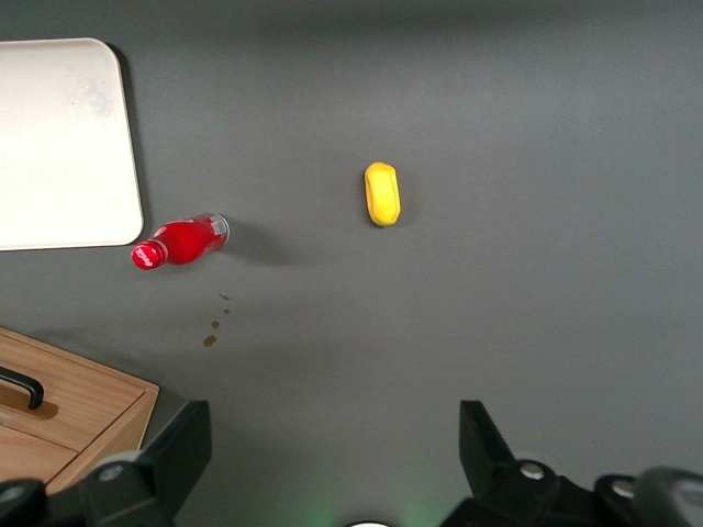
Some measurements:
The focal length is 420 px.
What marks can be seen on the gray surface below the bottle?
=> There are a few small brown spots that look like drips or stains.
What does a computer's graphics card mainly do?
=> It processes and produces the images shown on the screen.
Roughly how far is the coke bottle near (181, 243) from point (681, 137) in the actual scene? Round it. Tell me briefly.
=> Somewhere around 66cm.
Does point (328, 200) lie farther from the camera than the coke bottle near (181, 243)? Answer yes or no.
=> Yes.
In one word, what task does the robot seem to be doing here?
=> Tidying
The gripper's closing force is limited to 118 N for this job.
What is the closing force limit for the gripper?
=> The closing force is limited to 118 N.
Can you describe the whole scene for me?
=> A plain gray surface is seen from above, with a pale rounded tray at the upper left, a red bottle lying beside it and a small yellow object near the middle. A wooden box or drawer unit with a black handle sits at the lower left, and there are a few brown spots on the surface. Black gripper parts show along the bottom edge.
